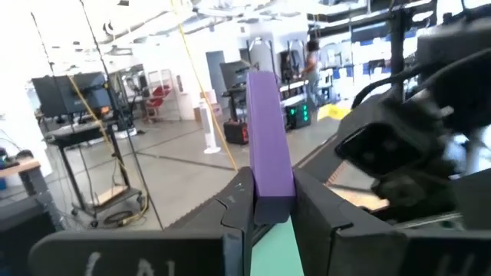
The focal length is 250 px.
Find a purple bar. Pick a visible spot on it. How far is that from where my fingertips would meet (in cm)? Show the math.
Where the fingertips would meet: pixel (270, 183), depth ~ 11.0 cm
Purple bar: pixel (268, 138), depth ~ 10.6 cm
Forward = object depth - fingertip depth = 10.6 - 11.0 = -0.4 cm
Right of the fingertips ~ -0.1 cm
Down from the fingertips ~ -2.0 cm
Total distance = sqrt(forward**2 + right**2 + down**2) = sqrt((-0.4)**2 + (-0.1)**2 + (-2.0)**2) = 2.0 cm
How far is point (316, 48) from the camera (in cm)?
505.6
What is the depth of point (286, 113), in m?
4.72
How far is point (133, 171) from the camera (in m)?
3.54
